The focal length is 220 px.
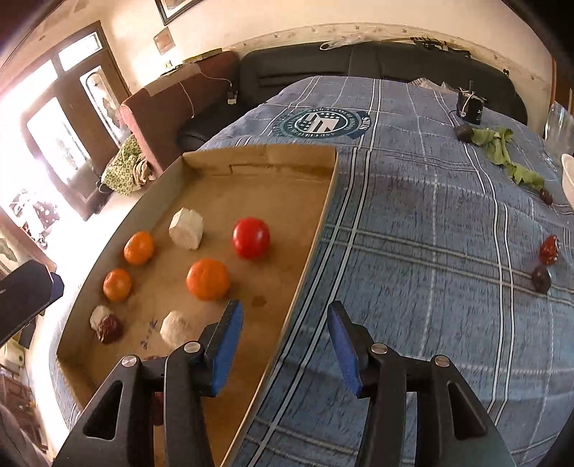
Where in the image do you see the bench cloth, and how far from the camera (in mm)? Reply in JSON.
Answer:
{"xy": [412, 234], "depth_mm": 159}

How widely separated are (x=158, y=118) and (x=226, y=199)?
4.259ft

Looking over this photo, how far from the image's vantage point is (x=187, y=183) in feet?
0.86

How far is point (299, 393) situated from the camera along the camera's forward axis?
11.2 cm

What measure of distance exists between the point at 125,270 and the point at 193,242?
0.332 feet

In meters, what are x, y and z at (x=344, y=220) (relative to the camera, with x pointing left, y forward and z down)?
(-0.052, 0.181, -0.023)

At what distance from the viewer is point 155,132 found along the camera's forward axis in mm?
1063

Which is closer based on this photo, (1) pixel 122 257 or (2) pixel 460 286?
(2) pixel 460 286

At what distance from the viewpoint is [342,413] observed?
0.326 feet

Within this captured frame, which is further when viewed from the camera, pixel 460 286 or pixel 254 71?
pixel 254 71

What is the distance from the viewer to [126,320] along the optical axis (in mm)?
160

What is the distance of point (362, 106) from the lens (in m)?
0.32

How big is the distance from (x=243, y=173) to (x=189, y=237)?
10.4cm

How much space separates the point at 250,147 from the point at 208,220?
89 millimetres

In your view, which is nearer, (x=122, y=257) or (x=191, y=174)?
(x=122, y=257)

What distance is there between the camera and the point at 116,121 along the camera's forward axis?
203.5 centimetres

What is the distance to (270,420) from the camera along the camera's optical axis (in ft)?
0.34

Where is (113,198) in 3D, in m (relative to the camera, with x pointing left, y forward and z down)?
(2.059, 2.042, -0.597)
